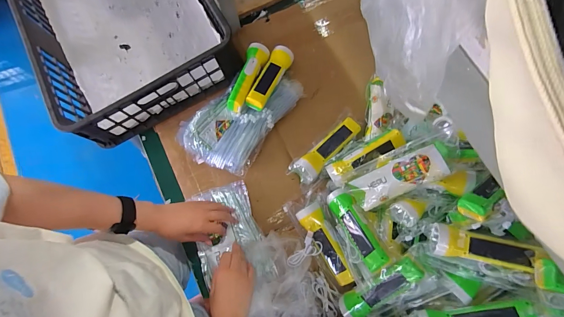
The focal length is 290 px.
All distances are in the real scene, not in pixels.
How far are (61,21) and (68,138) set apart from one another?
3.927ft

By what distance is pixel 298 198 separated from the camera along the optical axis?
0.637m

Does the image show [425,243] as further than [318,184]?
No

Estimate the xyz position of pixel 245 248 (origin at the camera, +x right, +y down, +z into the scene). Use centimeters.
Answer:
(-7.6, 18.9, 61.3)

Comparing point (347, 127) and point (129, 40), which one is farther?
point (129, 40)

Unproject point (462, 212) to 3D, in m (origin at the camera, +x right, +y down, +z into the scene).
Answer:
(0.301, 0.090, 0.488)

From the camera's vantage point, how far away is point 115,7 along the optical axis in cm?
80.3

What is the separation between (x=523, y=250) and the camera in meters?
0.450

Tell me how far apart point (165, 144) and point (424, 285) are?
61.3 centimetres

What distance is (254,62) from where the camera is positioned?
67.6cm

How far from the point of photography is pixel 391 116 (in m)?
0.639

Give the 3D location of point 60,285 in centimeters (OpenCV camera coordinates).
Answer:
(-23.3, 13.4, 30.6)

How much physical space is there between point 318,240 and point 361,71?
416 millimetres

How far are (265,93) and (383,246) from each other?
0.391 m

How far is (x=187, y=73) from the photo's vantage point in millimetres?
632

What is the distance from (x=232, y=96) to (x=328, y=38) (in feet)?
1.002

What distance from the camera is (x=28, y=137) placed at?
5.610 feet

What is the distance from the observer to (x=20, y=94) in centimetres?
168.4

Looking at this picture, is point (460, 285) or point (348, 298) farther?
point (348, 298)

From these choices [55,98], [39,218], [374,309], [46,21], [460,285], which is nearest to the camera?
[39,218]

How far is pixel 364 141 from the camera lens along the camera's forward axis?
62.7 cm

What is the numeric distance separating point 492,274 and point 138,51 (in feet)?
2.980

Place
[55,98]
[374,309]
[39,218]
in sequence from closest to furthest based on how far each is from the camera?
[39,218] < [374,309] < [55,98]
